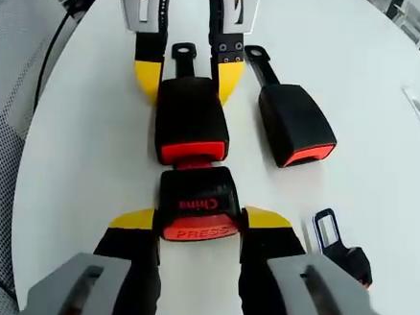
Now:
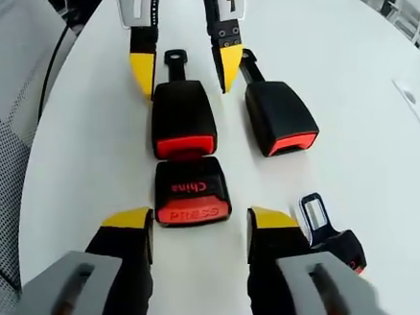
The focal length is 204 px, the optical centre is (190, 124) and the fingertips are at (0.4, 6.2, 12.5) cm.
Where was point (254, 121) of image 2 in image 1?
[268, 128]
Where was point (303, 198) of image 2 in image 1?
[316, 214]
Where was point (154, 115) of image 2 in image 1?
[159, 117]
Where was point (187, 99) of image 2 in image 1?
[196, 101]
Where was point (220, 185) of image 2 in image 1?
[232, 201]
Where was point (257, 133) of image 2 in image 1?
[271, 141]
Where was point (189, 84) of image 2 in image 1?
[198, 81]
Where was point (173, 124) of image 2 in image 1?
[179, 127]
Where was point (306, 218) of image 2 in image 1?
[318, 235]
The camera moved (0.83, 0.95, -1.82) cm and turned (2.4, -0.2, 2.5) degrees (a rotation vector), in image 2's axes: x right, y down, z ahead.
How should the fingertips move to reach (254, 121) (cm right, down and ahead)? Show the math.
Match in image 1: (268, 128)
Lens distortion: too large to triangulate
Depth ≈ 17.9 cm
Right of the camera ≈ 5.8 cm
Down from the camera ≈ -0.3 cm
Offset = (right, down, depth) - fingertips = (5.8, -0.3, 17.9) - (0.4, 6.2, 12.5) = (5.4, -6.5, 5.4) cm
If I closed now, would that point be between the fingertips? no
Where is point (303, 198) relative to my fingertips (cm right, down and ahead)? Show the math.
Match in image 1: (316, 214)
Lens distortion: too large to triangulate
Depth ≈ 14.1 cm
Right of the camera ≈ 9.3 cm
Down from the camera ≈ 6.0 cm
Offset = (right, down, depth) - fingertips = (9.3, 6.0, 14.1) - (0.4, 6.2, 12.5) = (8.9, -0.2, 1.6) cm
If I closed now, would that point be between the fingertips? no
